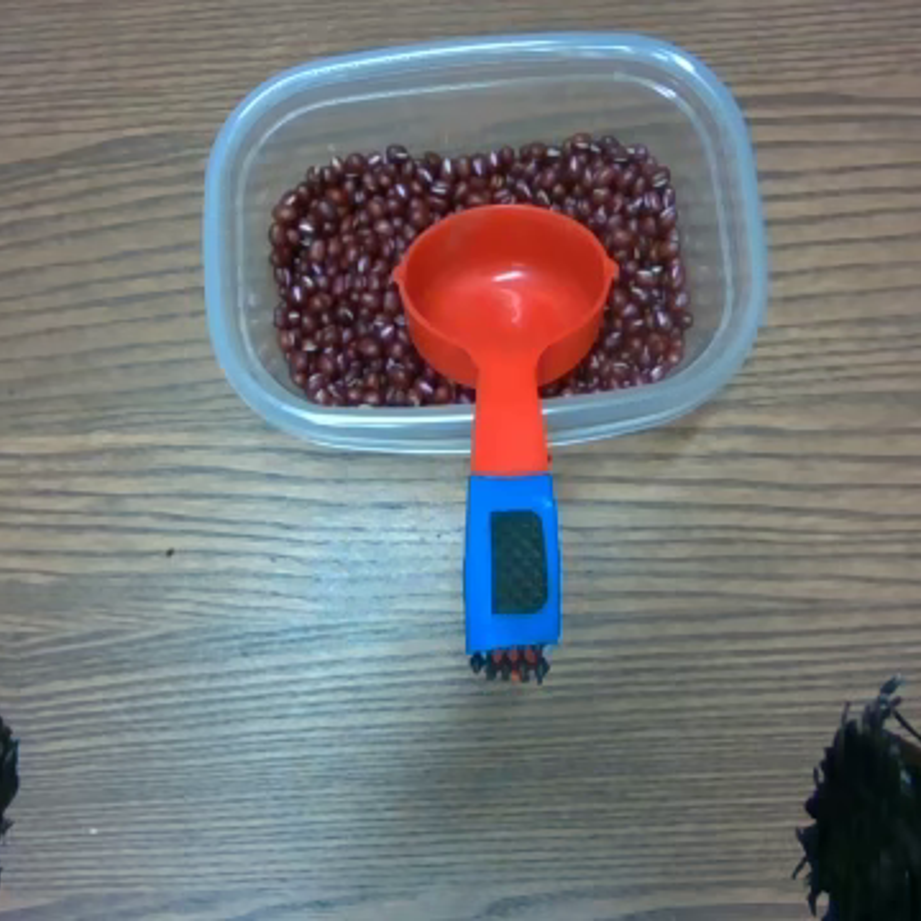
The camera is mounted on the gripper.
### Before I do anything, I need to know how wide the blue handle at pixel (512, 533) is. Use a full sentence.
The breadth of the blue handle at pixel (512, 533) is about 0.022 m.

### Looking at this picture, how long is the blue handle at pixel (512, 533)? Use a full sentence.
The longest visible dimension of the blue handle at pixel (512, 533) is 0.042 m.

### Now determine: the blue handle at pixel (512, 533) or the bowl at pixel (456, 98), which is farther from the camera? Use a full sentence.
As for the blue handle at pixel (512, 533) and the bowl at pixel (456, 98), the farther away is the bowl.

